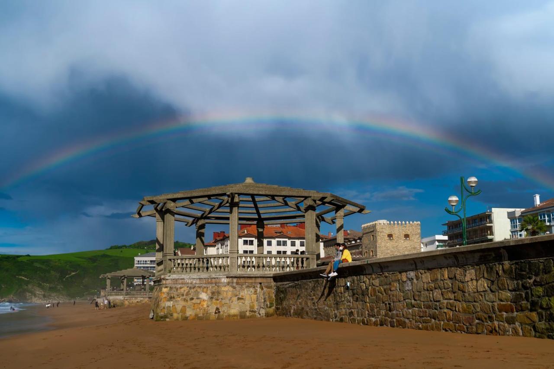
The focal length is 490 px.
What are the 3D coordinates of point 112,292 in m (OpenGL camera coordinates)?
(-18.33, -12.03, -54.97)

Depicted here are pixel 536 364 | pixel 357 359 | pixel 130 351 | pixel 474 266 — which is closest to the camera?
pixel 536 364

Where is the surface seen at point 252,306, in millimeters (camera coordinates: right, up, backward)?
(-846, -4151, -16750)

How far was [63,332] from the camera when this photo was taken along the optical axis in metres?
15.4

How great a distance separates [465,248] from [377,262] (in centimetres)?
274

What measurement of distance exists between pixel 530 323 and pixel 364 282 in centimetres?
459

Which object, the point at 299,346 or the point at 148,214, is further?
the point at 148,214

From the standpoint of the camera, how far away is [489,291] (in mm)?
8039

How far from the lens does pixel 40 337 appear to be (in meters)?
14.8

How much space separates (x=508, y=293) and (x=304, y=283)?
7699 millimetres

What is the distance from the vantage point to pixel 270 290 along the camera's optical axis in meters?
17.1

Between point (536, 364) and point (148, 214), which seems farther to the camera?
point (148, 214)

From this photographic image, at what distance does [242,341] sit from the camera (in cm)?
1032

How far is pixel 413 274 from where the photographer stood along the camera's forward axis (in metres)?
9.89

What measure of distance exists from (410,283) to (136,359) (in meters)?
5.50

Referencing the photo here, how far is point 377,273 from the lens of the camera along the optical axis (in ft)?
36.4

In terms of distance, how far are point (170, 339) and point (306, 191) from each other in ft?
27.2

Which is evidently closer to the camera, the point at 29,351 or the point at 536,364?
the point at 536,364

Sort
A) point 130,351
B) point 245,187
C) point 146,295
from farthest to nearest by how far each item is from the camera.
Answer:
point 146,295 > point 245,187 > point 130,351

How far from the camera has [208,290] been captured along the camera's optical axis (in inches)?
663

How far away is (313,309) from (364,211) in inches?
320

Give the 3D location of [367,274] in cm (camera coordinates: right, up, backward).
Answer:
(210, -209, -1148)

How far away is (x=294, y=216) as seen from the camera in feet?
75.5
